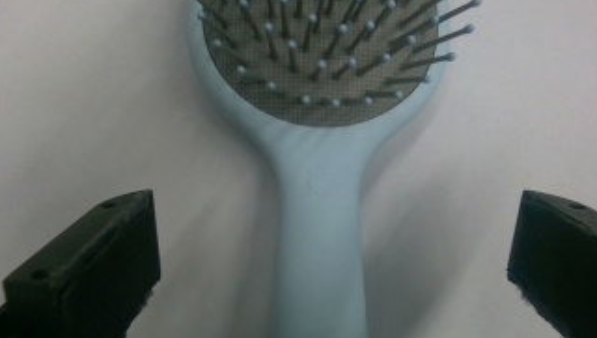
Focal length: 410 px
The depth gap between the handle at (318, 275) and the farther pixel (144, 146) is 0.029 metres.
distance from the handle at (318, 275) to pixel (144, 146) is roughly 0.065 metres
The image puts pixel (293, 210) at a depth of 0.099 metres.
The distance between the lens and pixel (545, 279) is 0.078 metres.
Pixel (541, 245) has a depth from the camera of 0.079 metres.
